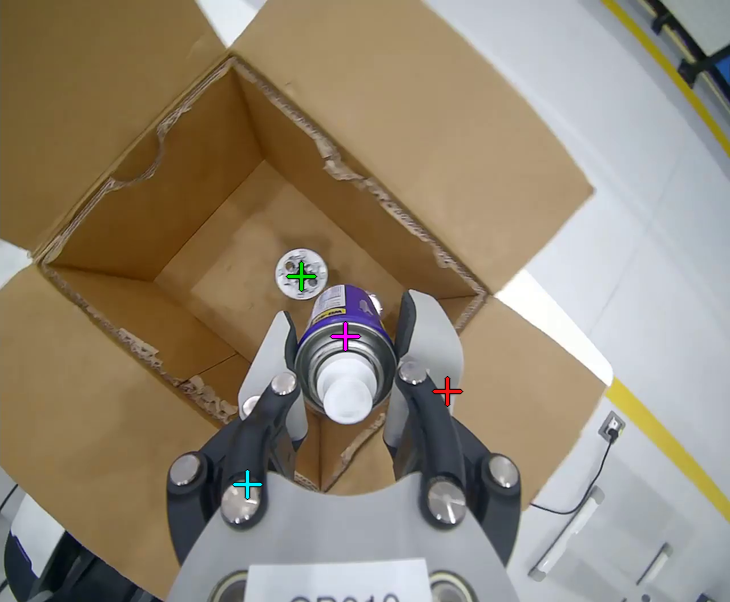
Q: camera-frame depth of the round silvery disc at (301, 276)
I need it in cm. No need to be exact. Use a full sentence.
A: The camera sees the round silvery disc at (301, 276) at a depth of 33 cm.
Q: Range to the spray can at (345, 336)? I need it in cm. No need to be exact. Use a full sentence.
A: The camera sees the spray can at (345, 336) at a depth of 11 cm.
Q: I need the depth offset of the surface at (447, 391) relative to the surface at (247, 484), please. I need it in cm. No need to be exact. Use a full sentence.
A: Measured from the camera, the surface at (447, 391) sits behind the surface at (247, 484) by 3 cm.
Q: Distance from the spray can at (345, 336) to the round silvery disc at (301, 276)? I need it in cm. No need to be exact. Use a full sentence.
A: The distance of the round silvery disc at (301, 276) from the spray can at (345, 336) is about 24 cm.
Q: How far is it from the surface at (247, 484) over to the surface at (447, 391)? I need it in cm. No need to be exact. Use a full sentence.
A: The distance of the surface at (247, 484) from the surface at (447, 391) is about 6 cm.
